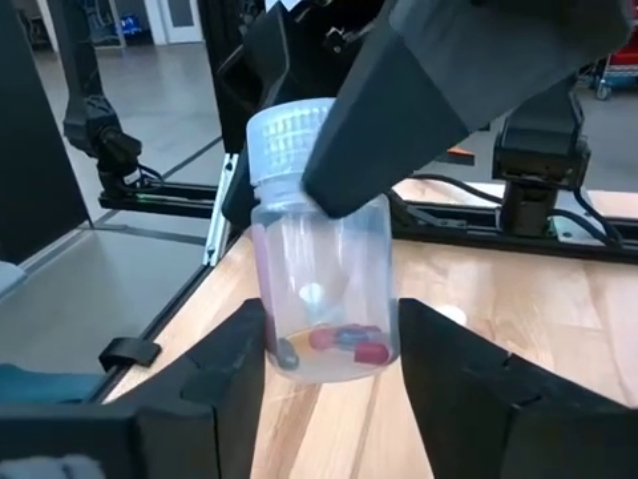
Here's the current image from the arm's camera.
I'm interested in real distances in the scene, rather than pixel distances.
<question>how far away is the spot at (39, 289) from the spot at (362, 290)
No need to be exact.</question>
<answer>7 ft</answer>
<question>camera to the spot at (12, 249) distance pls
No need to be exact.</question>
<answer>6 ft</answer>
<question>Does the spot at (362, 290) appear deeper in the image than the spot at (48, 115)? True or false?</question>
<answer>false</answer>
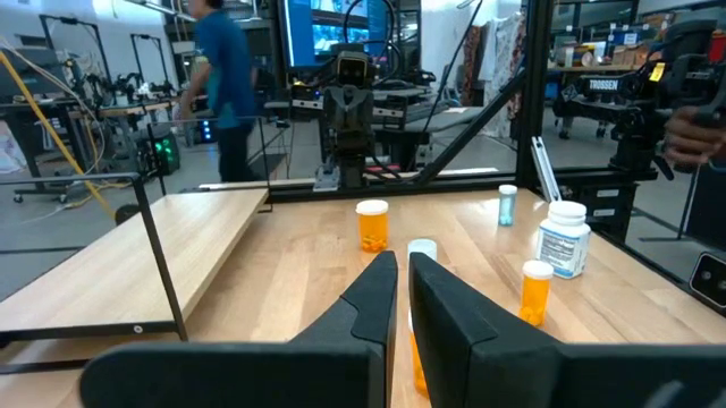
<question>how far away is the spot at (503, 223) from the spot at (87, 37)
No need to be exact.</question>
<answer>18 ft</answer>
<question>camera to the spot at (91, 56) distance pls
No need to be exact.</question>
<answer>14 ft</answer>
<question>Does the spot at (364, 232) appear deeper in the image than the spot at (301, 188)? True or false?</question>
<answer>false</answer>
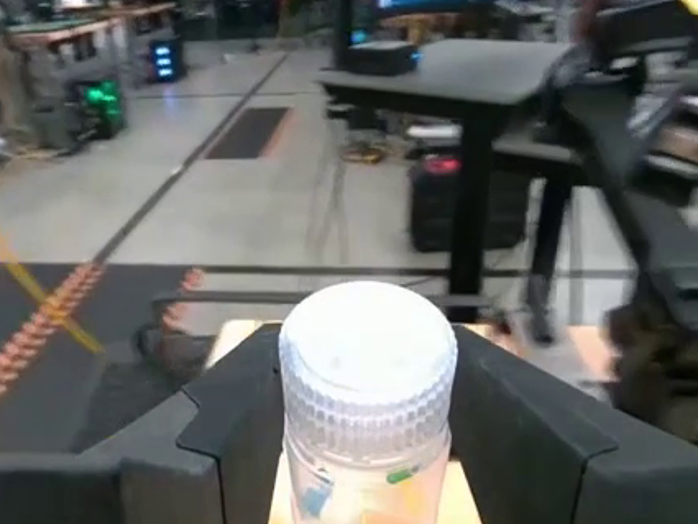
<question>how far away is the spot at (289, 115) from the spot at (188, 248)
No need to be exact.</question>
<answer>8 ft</answer>
<question>camera to the spot at (188, 248) distance pls
No need to be exact.</question>
<answer>8 ft</answer>
<question>Does the spot at (291, 7) appear deeper in the image than the spot at (289, 115)? True or false?</question>
<answer>true</answer>
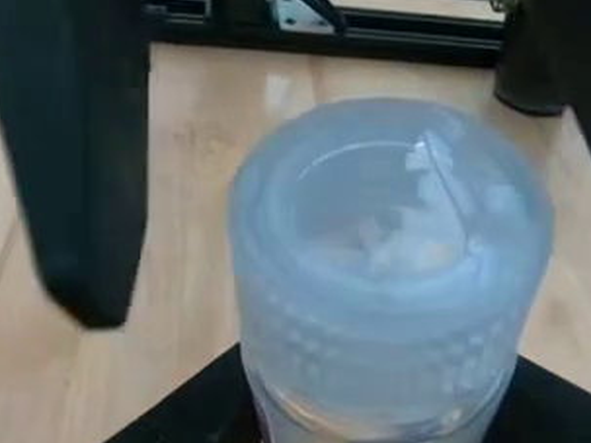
<question>camera to the spot at (168, 262) distance pls
No need to be exact.</question>
<answer>1 ft</answer>
<question>Does the spot at (168, 145) appear deeper in the image than the spot at (394, 110)? True or false?</question>
<answer>true</answer>
